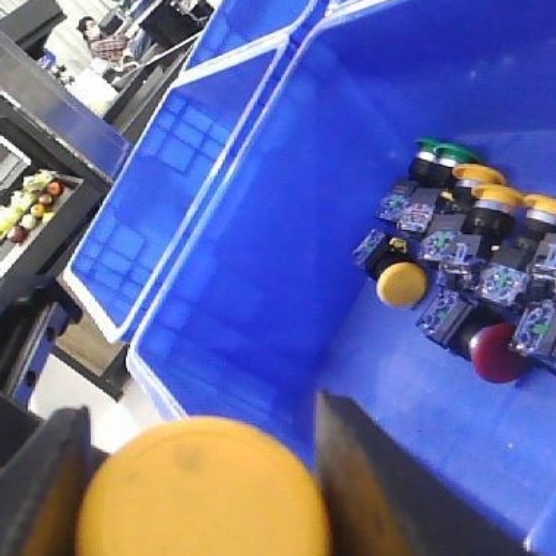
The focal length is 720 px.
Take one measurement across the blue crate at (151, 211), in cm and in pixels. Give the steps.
True span ≈ 32.2 cm
Edges: (92, 312), (245, 49)
Span in the image = √((245 - 92)² + (312 - 49)²) = 304 px
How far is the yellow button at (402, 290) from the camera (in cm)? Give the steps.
True span ≈ 3.5 cm
Edges: (402, 262), (402, 306)
Span in the image = 306 - 262 = 44 px
Distance = focal length · true span / span in the image = 720 · 3.5 / 44 = 57.3 cm
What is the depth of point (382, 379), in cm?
54.9
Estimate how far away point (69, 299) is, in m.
0.222
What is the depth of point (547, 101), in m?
0.487
